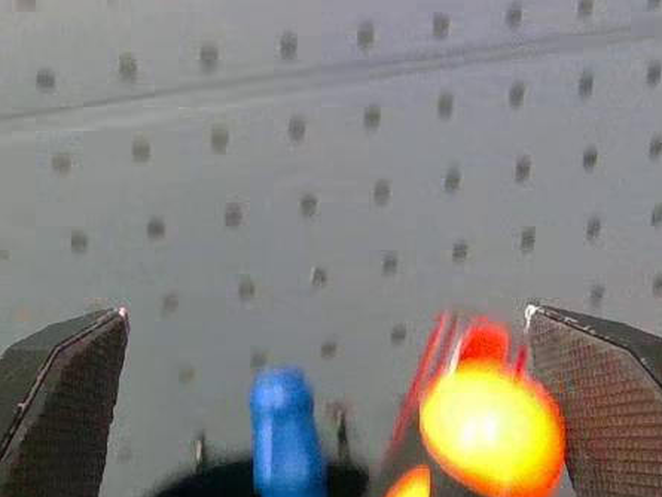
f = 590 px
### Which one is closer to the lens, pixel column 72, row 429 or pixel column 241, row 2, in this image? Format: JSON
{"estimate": "pixel column 72, row 429"}

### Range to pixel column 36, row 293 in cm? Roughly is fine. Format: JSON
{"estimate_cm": 19}

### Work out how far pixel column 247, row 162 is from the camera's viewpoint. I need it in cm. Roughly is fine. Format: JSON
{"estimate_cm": 20}

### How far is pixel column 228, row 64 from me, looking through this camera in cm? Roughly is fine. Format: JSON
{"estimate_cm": 20}

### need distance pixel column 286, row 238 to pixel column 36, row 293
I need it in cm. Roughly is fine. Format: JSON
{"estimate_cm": 9}

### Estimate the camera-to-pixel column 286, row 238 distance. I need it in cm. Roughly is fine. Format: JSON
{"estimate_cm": 21}

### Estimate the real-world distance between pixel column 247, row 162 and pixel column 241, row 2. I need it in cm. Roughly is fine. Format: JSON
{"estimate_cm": 5}

